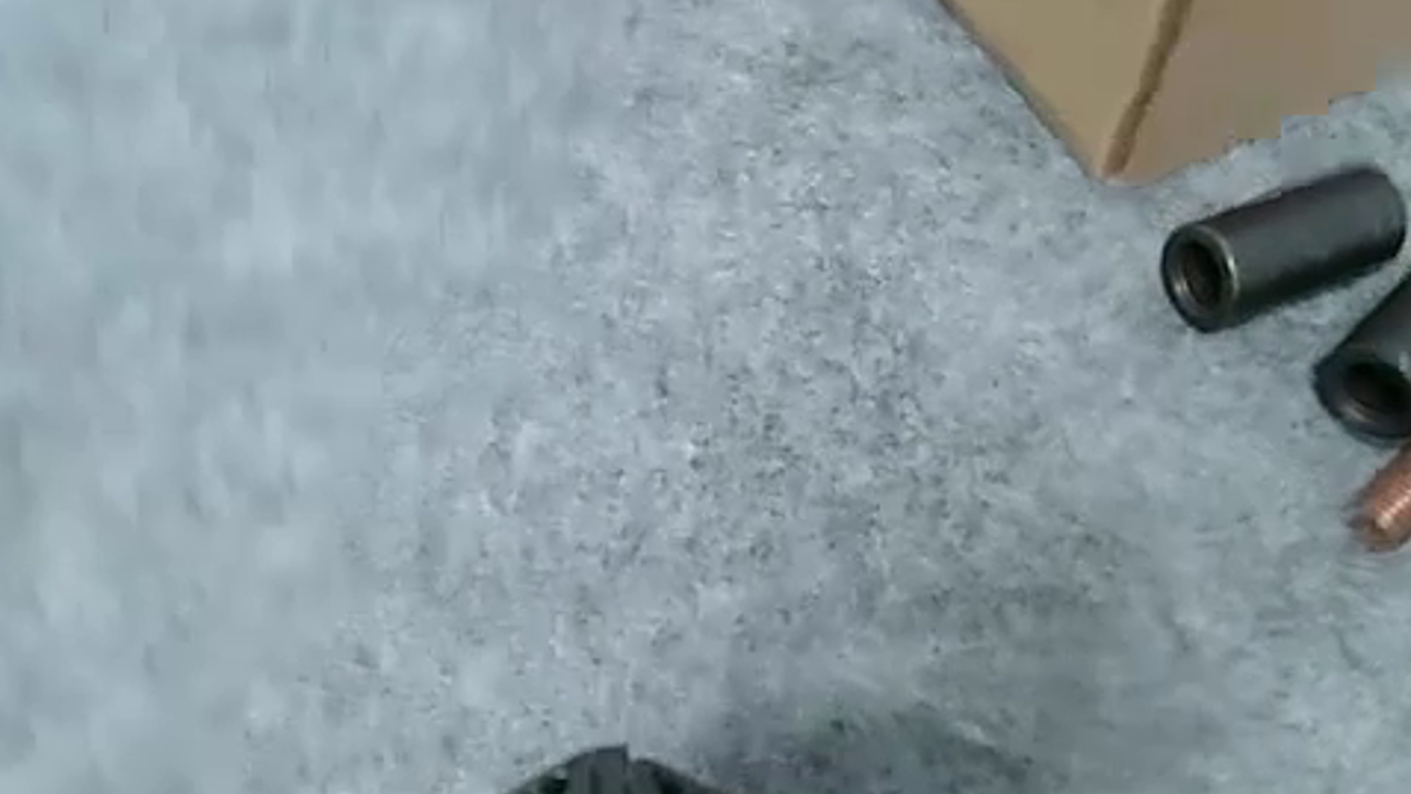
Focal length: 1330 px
check: width of the sleeves < 0.03 m? Answer: Yes
